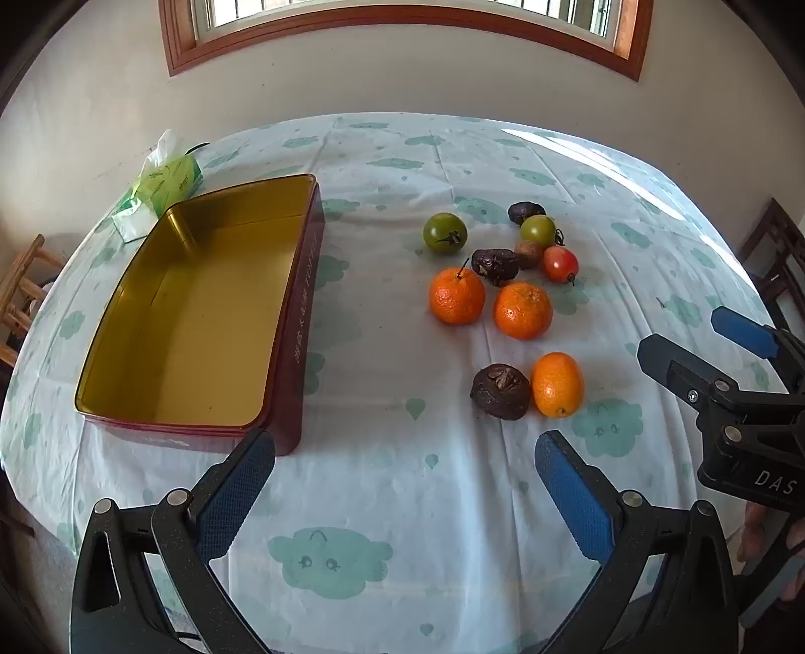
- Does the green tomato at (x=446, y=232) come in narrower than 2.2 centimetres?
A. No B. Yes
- A.
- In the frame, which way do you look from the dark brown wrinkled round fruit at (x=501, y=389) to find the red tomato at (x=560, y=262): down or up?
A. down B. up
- B.
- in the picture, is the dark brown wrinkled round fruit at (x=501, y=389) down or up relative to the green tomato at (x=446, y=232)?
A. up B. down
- B.
